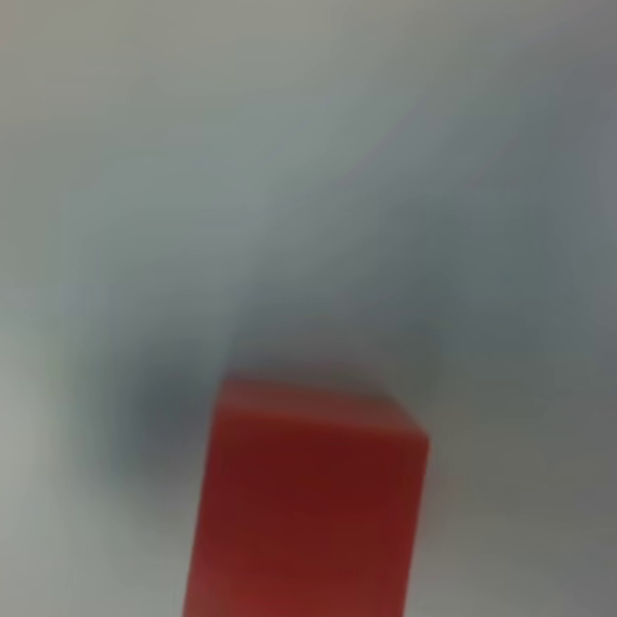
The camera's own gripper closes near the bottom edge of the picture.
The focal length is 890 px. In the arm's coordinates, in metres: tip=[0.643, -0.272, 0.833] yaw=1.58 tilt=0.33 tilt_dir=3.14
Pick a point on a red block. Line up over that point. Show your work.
Red block: pixel (313, 485)
Where the gripper would land: (258, 521)
Offset right in the picture ~ 0.010 m
Offset up in the picture ~ 0.006 m
Picture right, in the arm's axes = (cos(yaw), sin(yaw)) = (cos(1.58), sin(1.58)) = (-0.009, 1.000)
Picture up, in the arm's axes = (-sin(yaw), cos(yaw)) = (-1.000, -0.009)
Move = offset right * picture right + offset up * picture up = 0.010 * (-0.009, 1.000) + 0.006 * (-1.000, -0.009) = (-0.006, 0.010) m
Goal = tip + move = (0.643, -0.272) + (-0.006, 0.010) = (0.637, -0.262) m
Length of the move = sqrt((-0.006)**2 + 0.010**2) = 0.012 m
Lined up to begin with (within 0.02 m)? 0.012 < 0.02, so yes
